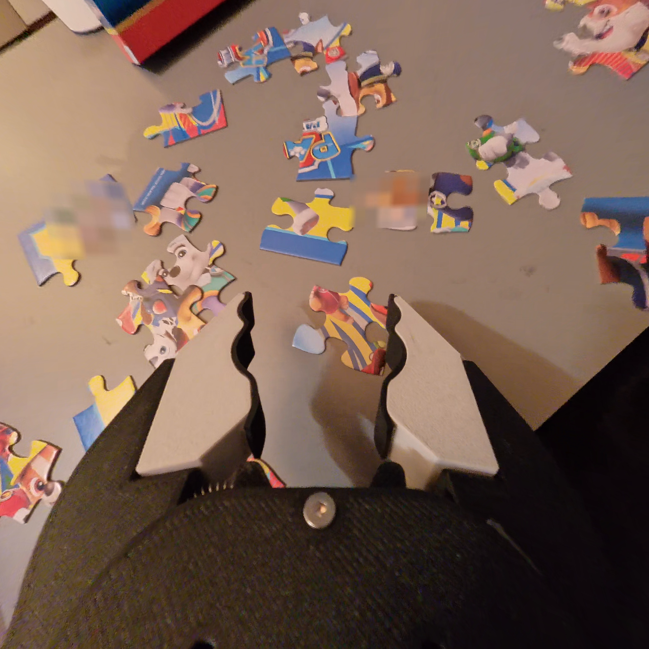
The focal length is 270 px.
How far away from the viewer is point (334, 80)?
224 mm

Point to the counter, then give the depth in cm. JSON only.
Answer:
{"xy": [526, 281], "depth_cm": 16.6}

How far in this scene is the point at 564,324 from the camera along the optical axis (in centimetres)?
15.7

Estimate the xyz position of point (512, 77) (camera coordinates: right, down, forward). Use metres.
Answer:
(0.140, -0.184, 0.203)

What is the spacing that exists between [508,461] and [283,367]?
12.8cm

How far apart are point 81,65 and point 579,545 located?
1.539ft

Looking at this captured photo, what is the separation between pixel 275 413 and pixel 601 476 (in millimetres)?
176

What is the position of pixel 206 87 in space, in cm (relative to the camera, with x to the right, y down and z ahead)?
(-10.5, -21.0, 24.1)

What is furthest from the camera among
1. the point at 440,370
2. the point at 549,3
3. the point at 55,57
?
the point at 55,57

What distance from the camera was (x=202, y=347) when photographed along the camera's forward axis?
0.313 ft

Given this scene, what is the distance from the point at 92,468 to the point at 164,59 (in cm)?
35.8

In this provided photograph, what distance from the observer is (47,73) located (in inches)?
10.79

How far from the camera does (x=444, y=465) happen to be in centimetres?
6.2

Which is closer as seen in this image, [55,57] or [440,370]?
[440,370]

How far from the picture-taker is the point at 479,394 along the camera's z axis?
7.9 cm

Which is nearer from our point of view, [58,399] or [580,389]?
[580,389]

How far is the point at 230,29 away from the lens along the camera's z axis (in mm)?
256

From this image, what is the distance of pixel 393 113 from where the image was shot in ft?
0.688
